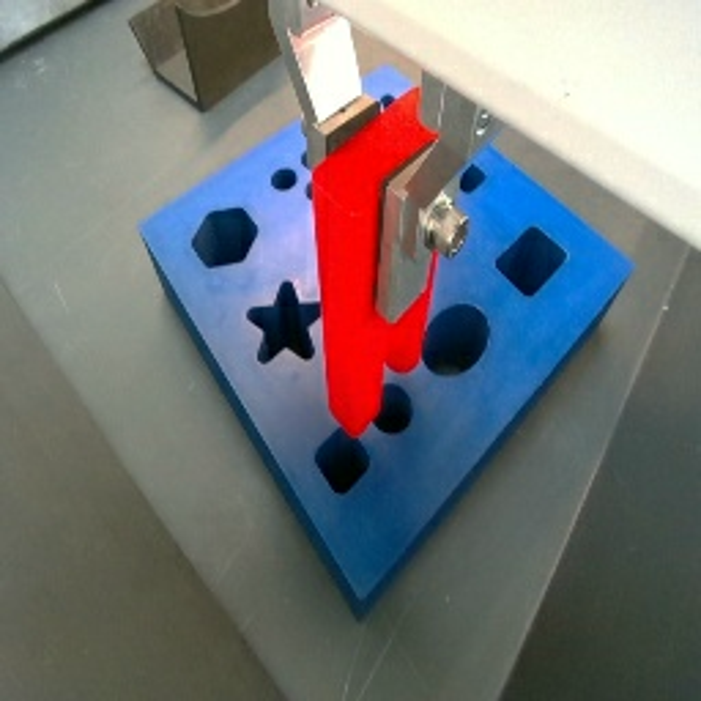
Q1. From this vantage point, how far off is point column 609, row 231?
Options: 166 millimetres | 346 millimetres
A1. 346 millimetres

Q2. Please identify which of point column 590, row 464 and point column 636, row 551 is nearest the camera.
Options: point column 590, row 464 | point column 636, row 551
A2. point column 636, row 551

Q3. So how far away from us is point column 373, row 310 in this picture?
Options: 147 millimetres | 79 millimetres
A3. 147 millimetres

Q4. Find the distance between point column 603, row 310 and the camera.
Options: 187 millimetres | 271 millimetres
A4. 271 millimetres

